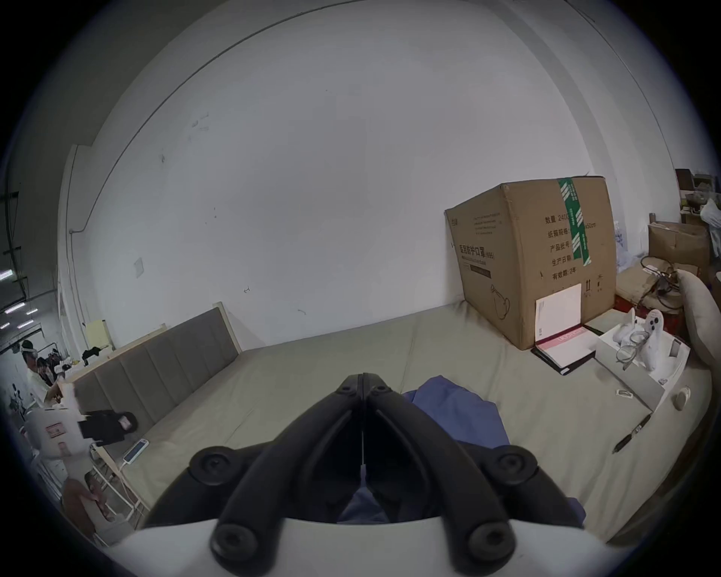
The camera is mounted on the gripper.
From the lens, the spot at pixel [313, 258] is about 116.4 centimetres away.
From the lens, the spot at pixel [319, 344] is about 109.4 centimetres away.
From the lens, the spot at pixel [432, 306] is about 114.7 centimetres away.
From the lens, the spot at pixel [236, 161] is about 107.9 centimetres away.
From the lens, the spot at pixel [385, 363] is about 73.1 centimetres away.
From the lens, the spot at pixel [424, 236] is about 107.8 centimetres away.
